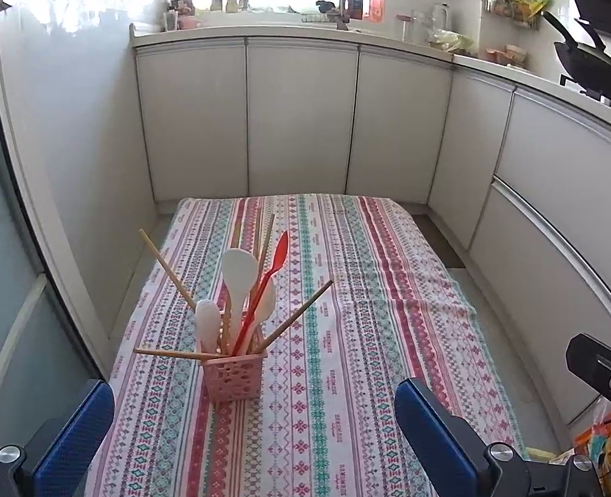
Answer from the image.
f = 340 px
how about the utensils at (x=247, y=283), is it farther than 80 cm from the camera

No.

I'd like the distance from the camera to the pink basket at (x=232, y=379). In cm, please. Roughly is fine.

Roughly 37 cm.

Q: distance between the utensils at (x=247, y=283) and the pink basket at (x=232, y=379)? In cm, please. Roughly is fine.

Roughly 12 cm.

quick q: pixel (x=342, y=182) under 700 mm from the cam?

No.

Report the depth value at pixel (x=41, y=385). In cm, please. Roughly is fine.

Roughly 34 cm.

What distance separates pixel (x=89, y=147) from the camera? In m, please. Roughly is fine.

Roughly 0.72 m.

